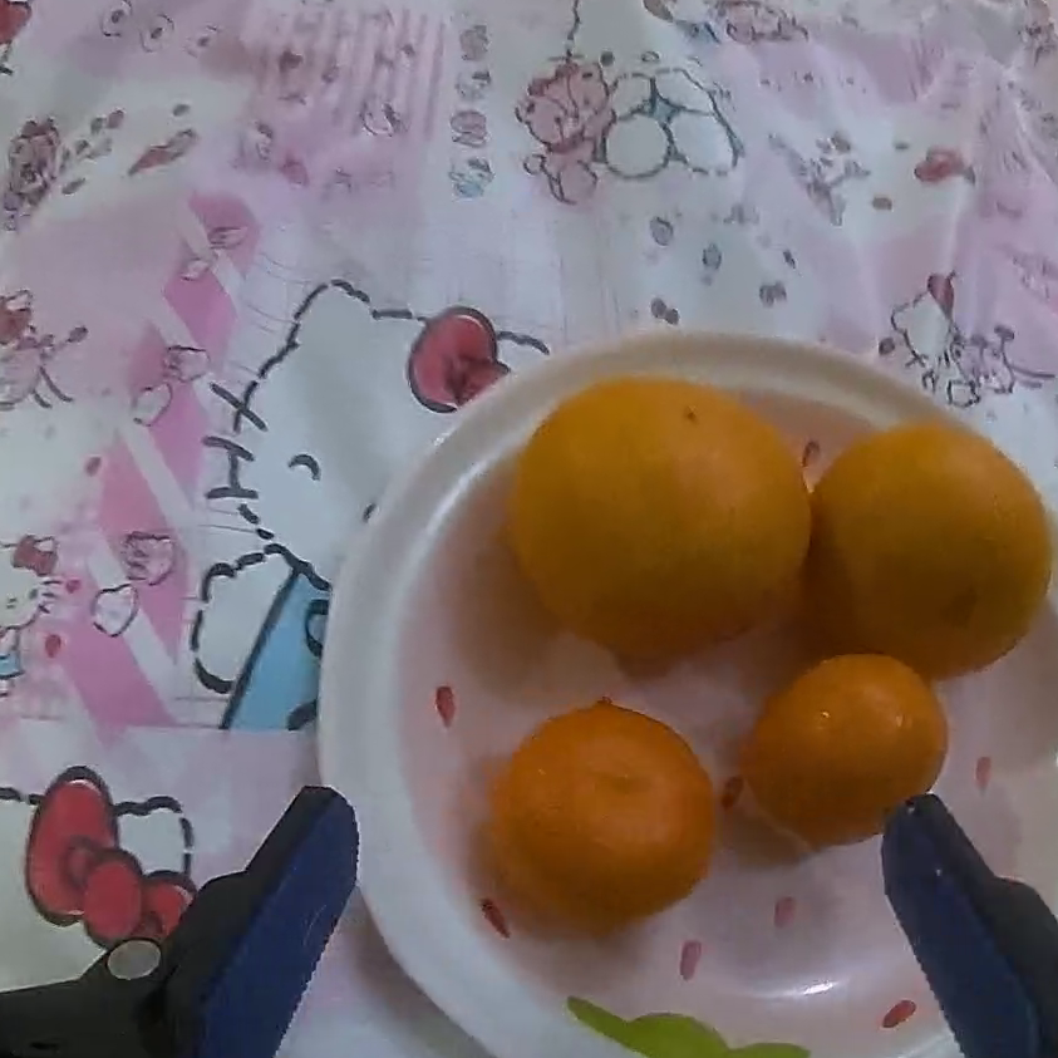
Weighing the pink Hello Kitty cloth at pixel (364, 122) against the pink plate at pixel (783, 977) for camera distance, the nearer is the pink plate.
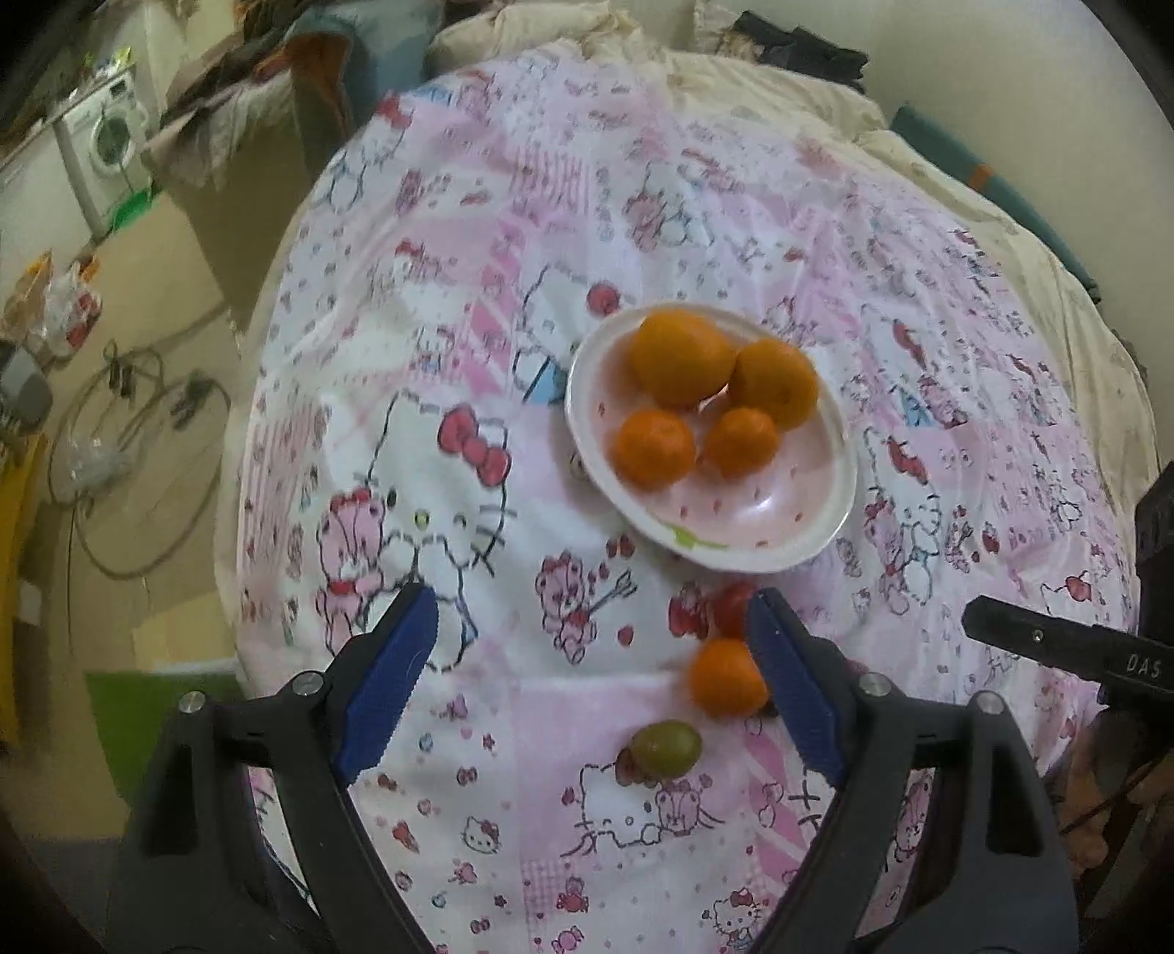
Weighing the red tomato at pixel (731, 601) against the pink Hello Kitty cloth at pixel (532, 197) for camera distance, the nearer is the red tomato.
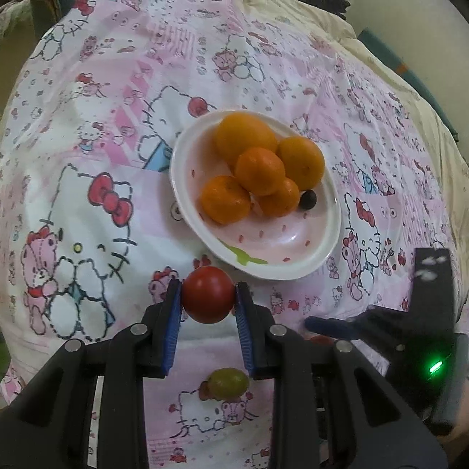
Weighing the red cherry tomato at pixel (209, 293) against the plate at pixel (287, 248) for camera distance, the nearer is the red cherry tomato.
